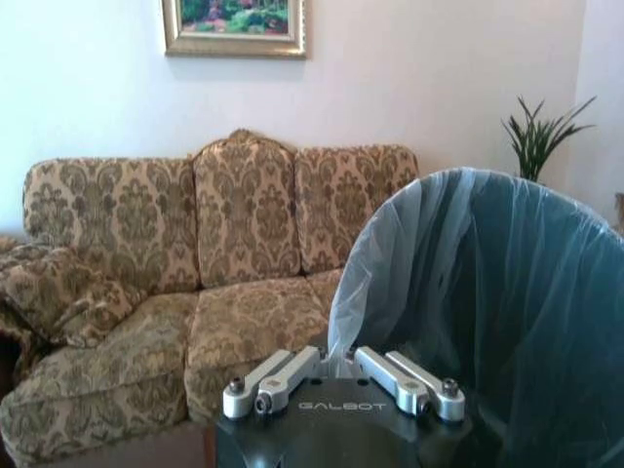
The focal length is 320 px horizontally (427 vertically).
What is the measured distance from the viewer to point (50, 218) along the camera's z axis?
1453 mm

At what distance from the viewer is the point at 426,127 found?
2210 millimetres

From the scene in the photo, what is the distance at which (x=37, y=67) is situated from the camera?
63.95 inches

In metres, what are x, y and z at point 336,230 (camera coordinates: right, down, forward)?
(0.122, -0.022, 1.767)

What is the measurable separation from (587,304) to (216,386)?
106.6cm

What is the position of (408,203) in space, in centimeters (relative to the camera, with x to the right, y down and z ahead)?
(7.5, -2.0, 25.3)

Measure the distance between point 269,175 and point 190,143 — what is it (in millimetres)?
528

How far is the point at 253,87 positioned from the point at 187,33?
0.406m

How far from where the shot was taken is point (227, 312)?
1342mm

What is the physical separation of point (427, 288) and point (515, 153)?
8.712 ft

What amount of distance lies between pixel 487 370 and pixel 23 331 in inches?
54.82

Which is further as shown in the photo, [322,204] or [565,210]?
[322,204]

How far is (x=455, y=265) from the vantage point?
0.867 ft

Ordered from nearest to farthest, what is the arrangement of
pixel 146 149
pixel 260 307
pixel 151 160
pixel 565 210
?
pixel 565 210, pixel 260 307, pixel 151 160, pixel 146 149

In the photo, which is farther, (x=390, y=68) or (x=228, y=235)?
(x=390, y=68)

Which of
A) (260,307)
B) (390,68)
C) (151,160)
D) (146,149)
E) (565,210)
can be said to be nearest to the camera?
(565,210)

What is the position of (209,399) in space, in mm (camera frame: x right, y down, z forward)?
(-365, 423, 1087)

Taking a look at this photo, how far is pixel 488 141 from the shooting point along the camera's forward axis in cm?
235.4

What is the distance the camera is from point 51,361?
1070 millimetres

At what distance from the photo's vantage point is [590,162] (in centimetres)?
244.4

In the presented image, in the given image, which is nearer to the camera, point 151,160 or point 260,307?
point 260,307

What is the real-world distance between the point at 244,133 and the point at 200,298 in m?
0.764

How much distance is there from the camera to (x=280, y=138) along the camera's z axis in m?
1.978
